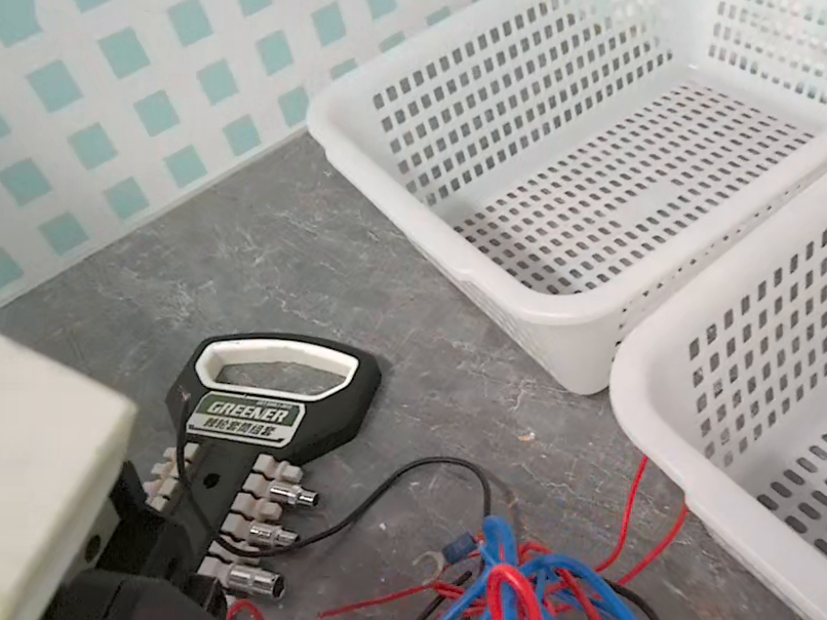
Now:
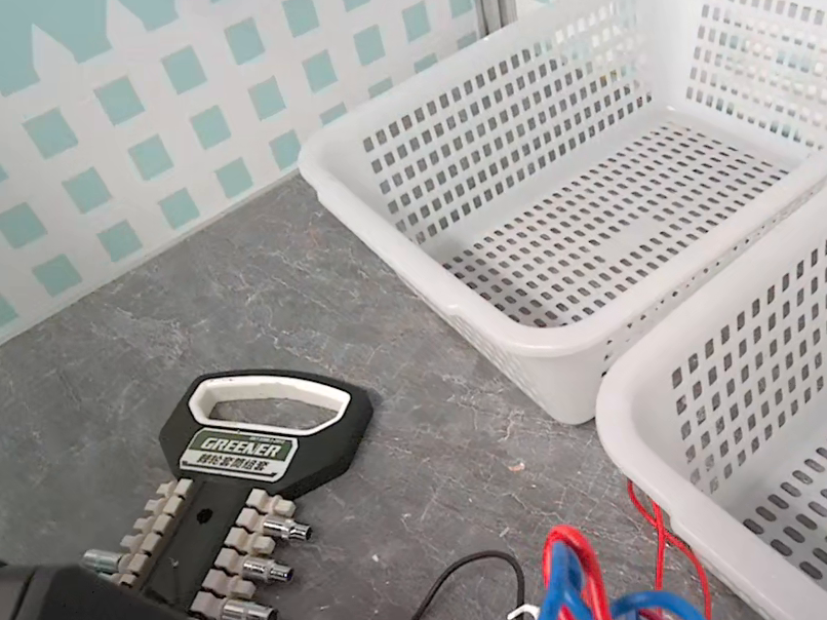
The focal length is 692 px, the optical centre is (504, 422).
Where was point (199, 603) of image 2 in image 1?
[207, 567]
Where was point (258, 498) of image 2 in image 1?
[265, 463]
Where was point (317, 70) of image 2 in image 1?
[326, 23]
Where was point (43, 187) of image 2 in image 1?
[47, 142]
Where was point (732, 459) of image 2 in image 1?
[747, 433]
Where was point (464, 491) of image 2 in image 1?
[473, 460]
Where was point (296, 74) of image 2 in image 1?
[304, 27]
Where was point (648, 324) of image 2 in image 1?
[666, 293]
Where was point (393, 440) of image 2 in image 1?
[402, 407]
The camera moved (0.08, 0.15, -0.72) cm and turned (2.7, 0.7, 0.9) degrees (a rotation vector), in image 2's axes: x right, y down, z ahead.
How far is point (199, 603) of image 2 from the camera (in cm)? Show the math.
In image 1: (207, 567)
Lens distortion: small, but non-square pixels can throw off triangulation
Depth by eye ≈ 35.3 cm
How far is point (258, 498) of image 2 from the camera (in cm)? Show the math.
In image 1: (265, 463)
Lens distortion: small
With the camera's turn undone = (265, 463) rotated by (-2.7, -0.7, -0.9) degrees = (255, 500)
Parallax in x = 255 - 258 = -3 px, too small to triangulate
Depth by eye ≈ 38.6 cm
